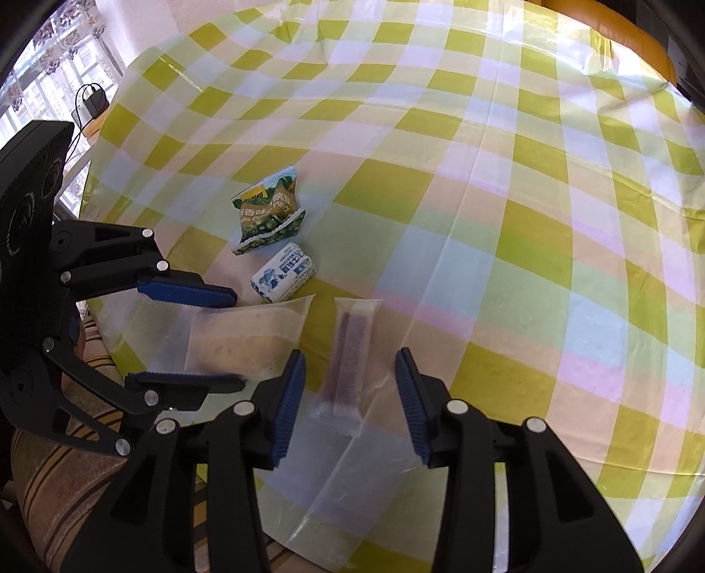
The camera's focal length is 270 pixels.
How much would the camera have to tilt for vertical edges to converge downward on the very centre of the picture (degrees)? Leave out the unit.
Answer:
29
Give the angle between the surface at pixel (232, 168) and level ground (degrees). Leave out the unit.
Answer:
0
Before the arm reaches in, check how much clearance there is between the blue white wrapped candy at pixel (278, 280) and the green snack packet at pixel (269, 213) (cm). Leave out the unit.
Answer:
1.5
